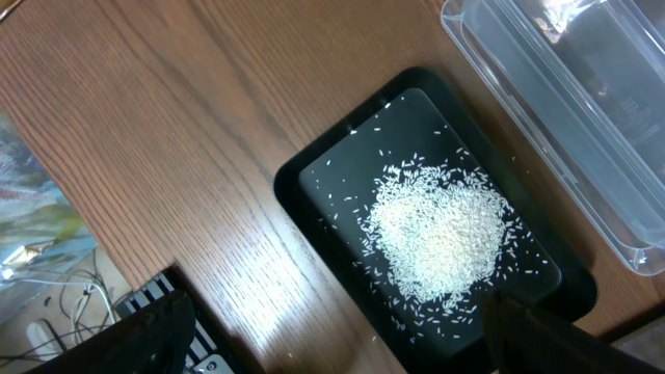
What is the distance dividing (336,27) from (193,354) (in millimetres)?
380

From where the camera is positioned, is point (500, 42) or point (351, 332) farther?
point (351, 332)

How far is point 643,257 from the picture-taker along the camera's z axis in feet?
1.061

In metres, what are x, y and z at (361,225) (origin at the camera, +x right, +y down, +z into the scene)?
(0.027, 0.040, 0.354)

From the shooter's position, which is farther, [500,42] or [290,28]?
[290,28]

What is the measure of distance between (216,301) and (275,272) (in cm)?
7.9

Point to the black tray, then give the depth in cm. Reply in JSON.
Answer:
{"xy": [313, 177], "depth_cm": 35.7}

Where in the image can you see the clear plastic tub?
[582, 115]

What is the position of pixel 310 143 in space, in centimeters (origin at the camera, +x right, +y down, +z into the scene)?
(-2.6, -4.6, 35.7)

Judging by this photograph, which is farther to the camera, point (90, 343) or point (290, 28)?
point (290, 28)

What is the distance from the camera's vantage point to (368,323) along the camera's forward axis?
360mm

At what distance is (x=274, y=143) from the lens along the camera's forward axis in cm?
36.2

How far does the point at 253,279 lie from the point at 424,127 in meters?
0.246

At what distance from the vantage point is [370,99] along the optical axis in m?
0.335

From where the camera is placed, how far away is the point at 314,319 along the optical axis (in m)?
0.368

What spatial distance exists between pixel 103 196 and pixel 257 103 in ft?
0.708

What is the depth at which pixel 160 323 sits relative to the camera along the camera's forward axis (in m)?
0.089

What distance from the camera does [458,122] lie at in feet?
1.097

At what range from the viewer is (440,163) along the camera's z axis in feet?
1.120
